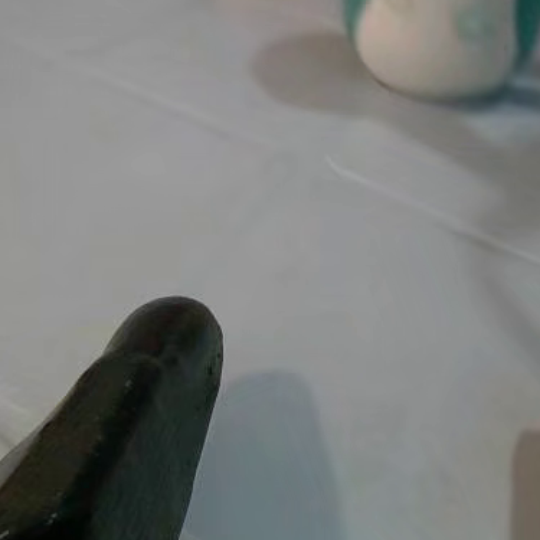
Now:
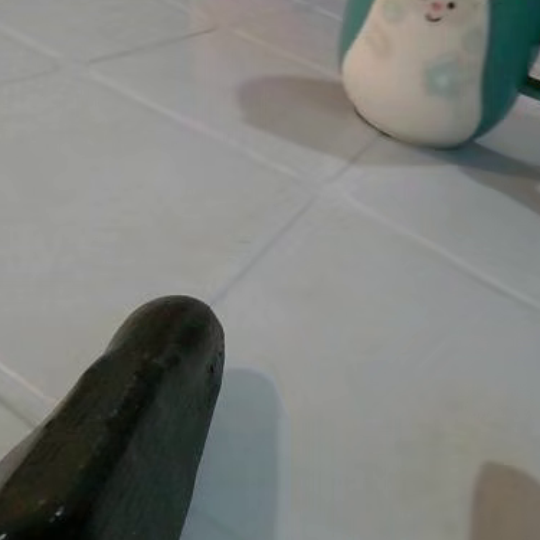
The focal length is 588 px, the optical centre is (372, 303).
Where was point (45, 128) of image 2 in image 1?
[37, 136]
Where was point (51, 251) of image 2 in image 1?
[29, 268]
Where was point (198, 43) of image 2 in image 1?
[201, 16]
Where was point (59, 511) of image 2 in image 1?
on the gripper
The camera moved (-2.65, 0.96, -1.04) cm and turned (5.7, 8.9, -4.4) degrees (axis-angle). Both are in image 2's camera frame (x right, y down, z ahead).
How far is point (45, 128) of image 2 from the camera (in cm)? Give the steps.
Match in image 1: (37, 136)
Lens distortion: small
Without the rotation = (37, 136) rotated by (-5.7, -8.9, 4.4) degrees = (-72, 153)
Shift in x = -72 - 45 = -117 px
Pixels from centre = -72 - 372 = -444 px
Depth = (focal length * move right - pixels from centre * move ahead) / shift = (588 * (-2.65) - (-444) * (-1.04)) / (-117) = (-1558.2 - 461.76) / (-117) = -2019.96 / (-117) = 17.3 cm
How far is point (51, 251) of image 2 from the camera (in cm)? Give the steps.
Match in image 1: (29, 268)
Lens distortion: small
Without the rotation = (29, 268) rotated by (-5.7, -8.9, 4.4) degrees = (-103, 293)
Shift in x = -103 - 51 = -154 px
Pixels from centre = -103 - 372 = -475 px
Depth = (focal length * move right - pixels from centre * move ahead) / shift = (588 * (-2.65) - (-475) * (-1.04)) / (-154) = (-1558.2 - 494) / (-154) = -2052.2 / (-154) = 13.3 cm
